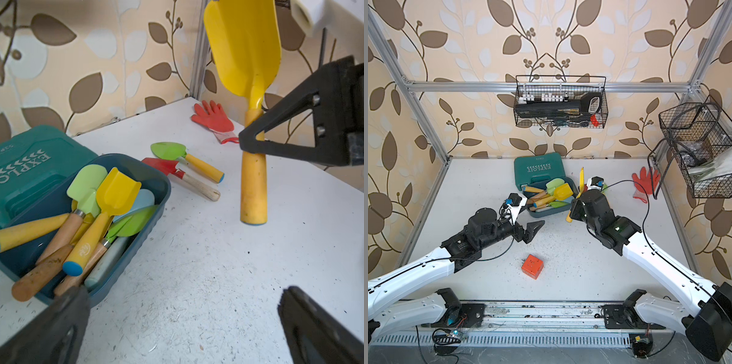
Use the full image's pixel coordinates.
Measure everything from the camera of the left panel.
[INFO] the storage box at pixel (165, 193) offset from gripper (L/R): 0.038m left
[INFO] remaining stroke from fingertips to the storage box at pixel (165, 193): 0.269m
